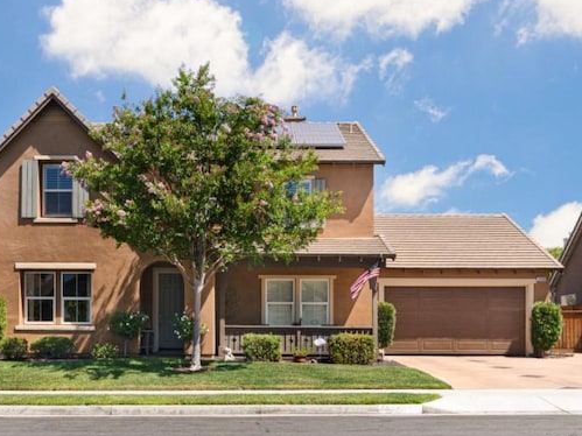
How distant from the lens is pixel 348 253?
21.7 meters

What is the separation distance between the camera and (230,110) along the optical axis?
18.0 m

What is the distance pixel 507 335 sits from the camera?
1032 inches

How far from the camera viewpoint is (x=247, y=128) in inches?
706

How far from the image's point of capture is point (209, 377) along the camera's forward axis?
678 inches

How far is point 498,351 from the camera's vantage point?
26136 millimetres

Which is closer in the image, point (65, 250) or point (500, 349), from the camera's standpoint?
point (65, 250)

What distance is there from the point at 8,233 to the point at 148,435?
12.6 meters

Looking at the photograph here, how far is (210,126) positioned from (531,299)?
13948mm

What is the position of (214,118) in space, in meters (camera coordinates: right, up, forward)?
(-1.86, 2.41, 18.00)

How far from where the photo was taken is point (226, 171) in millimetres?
17792

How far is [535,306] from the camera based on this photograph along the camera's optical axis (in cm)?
2549

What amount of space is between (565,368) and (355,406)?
974cm

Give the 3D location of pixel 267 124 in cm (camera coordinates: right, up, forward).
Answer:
(-57, 228, 1813)

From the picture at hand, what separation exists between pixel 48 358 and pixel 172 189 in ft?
21.7

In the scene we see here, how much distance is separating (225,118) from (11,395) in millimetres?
7918

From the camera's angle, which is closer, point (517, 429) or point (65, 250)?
point (517, 429)

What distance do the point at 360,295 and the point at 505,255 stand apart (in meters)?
6.34

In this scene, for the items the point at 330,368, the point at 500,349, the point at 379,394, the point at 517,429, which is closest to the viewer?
the point at 517,429

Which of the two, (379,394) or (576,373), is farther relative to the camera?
(576,373)

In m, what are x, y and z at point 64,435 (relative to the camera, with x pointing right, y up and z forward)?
(-3.44, -3.30, 11.30)

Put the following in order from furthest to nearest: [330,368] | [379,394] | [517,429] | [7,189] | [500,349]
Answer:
[500,349] → [7,189] → [330,368] → [379,394] → [517,429]

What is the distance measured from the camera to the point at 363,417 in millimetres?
13302
